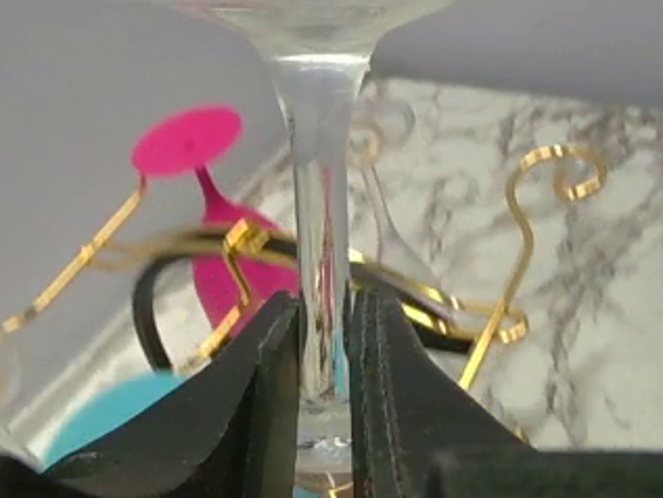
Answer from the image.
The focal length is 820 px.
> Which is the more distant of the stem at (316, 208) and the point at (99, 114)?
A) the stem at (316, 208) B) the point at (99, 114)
B
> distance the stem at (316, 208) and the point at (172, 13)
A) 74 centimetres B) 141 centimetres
A
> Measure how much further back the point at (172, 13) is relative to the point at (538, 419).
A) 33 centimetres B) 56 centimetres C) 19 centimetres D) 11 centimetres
C
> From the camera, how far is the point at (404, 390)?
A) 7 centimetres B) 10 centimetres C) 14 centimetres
B
